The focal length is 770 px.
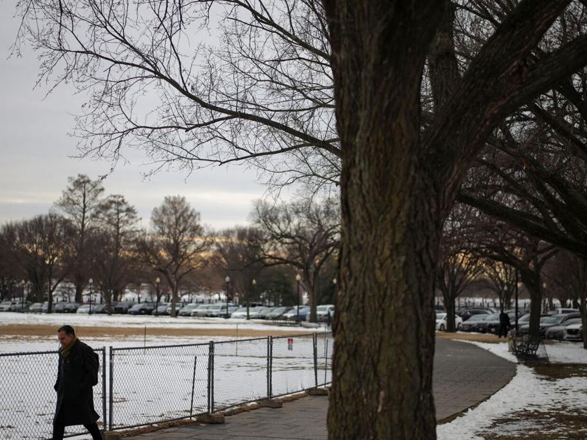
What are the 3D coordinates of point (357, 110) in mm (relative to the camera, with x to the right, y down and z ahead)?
(451, -773, 5473)

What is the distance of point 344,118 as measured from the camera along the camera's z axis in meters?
5.59

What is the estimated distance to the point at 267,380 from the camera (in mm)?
15242

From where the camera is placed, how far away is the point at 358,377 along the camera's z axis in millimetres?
5296

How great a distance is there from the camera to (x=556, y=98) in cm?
1298

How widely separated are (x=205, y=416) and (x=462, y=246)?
1873 cm

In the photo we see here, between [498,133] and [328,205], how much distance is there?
4.14 m

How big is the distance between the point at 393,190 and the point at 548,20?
2039 mm

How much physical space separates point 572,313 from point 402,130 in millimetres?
48185

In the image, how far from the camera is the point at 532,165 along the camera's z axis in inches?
475

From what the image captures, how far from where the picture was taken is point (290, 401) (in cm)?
1561

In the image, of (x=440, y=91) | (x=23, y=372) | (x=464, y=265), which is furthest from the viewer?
(x=464, y=265)

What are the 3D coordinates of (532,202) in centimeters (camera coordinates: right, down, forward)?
(443, -33, 1449)

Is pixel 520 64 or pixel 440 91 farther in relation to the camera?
pixel 440 91

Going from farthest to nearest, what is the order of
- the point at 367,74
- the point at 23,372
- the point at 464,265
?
the point at 464,265 > the point at 23,372 > the point at 367,74

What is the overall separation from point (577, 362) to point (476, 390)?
10118mm

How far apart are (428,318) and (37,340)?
28.7 m

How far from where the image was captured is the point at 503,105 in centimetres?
595

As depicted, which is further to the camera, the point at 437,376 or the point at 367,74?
the point at 437,376

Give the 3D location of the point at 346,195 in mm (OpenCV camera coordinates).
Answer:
(379, -176, 5497)

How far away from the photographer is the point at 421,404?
17.3 ft

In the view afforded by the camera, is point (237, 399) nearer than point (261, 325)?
Yes

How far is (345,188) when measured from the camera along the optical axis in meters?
5.52
